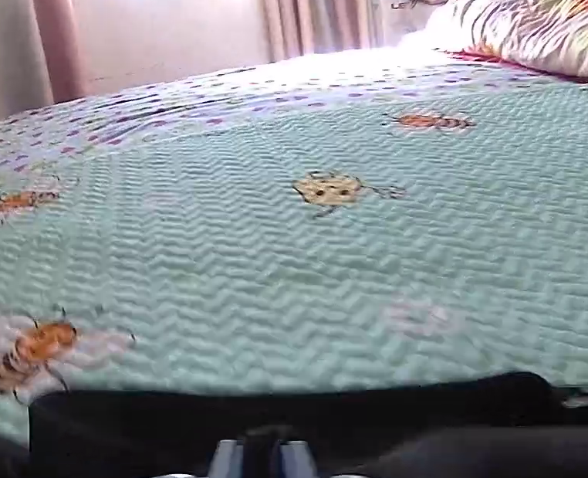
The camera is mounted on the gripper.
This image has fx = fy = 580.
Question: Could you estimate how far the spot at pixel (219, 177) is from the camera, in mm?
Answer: 677 millimetres.

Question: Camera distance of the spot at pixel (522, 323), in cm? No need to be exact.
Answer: 35 centimetres.

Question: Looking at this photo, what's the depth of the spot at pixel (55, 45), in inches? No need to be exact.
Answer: 84 inches.

